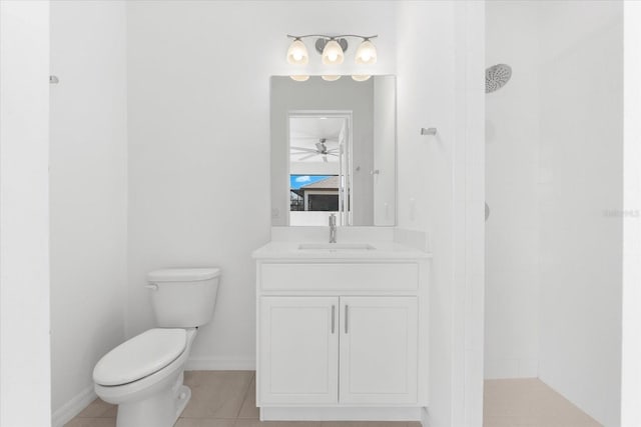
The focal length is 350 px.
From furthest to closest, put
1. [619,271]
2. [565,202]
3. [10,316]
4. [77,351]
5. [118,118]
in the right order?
1. [118,118]
2. [77,351]
3. [565,202]
4. [619,271]
5. [10,316]

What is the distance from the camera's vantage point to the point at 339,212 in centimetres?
237

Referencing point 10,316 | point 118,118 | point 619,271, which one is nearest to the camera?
point 10,316

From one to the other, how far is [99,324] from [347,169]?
1.79m

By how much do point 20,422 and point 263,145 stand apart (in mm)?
1931

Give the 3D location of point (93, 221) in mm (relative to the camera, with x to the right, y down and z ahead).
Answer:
(-1318, 47, 2025)

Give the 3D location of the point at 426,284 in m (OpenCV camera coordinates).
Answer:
(0.52, 0.35, 1.70)

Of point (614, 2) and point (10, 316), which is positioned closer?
point (10, 316)

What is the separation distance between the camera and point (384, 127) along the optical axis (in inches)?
92.7

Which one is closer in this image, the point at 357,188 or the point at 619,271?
the point at 619,271

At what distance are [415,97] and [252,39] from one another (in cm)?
118

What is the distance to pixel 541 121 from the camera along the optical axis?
3.51 ft

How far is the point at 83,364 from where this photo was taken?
1.93 m

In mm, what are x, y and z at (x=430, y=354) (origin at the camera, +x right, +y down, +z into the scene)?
(524, 675, 1666)

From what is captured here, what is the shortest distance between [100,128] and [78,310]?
1.06 m

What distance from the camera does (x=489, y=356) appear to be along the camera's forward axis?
1.30m

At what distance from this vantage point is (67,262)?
1832 mm

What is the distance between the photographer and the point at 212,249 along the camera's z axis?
234 centimetres

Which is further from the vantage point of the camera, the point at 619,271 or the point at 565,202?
the point at 565,202

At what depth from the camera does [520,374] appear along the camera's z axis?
1229 mm

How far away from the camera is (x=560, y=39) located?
970mm

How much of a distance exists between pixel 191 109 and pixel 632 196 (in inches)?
90.4

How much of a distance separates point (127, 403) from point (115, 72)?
1926mm
